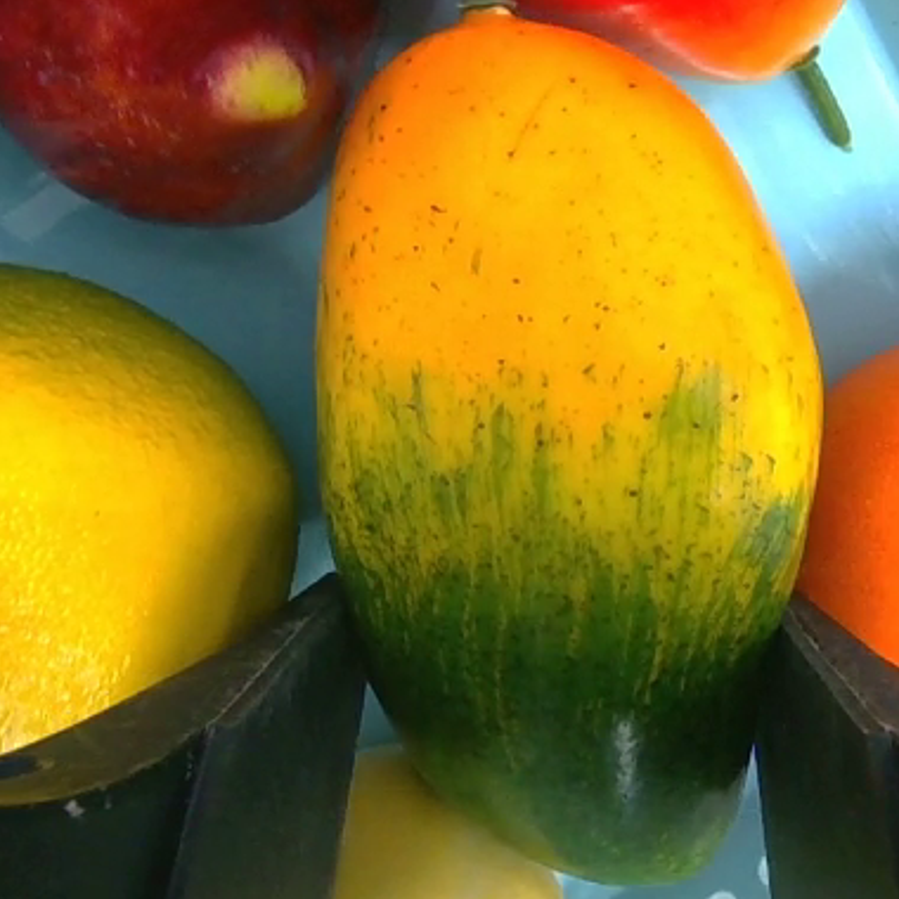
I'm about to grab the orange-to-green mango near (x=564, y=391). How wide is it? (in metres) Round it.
Probably around 0.06 m.
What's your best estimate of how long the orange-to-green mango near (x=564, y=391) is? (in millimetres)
It's 105 mm long.
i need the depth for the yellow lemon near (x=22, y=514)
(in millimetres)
I'd estimate 100 mm.
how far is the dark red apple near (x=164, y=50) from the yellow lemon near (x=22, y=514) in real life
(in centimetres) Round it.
Roughly 5 cm in a straight line.
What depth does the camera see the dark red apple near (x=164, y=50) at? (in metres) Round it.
The depth is 0.10 m.
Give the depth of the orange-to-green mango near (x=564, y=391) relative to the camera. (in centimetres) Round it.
Maybe 9 cm.
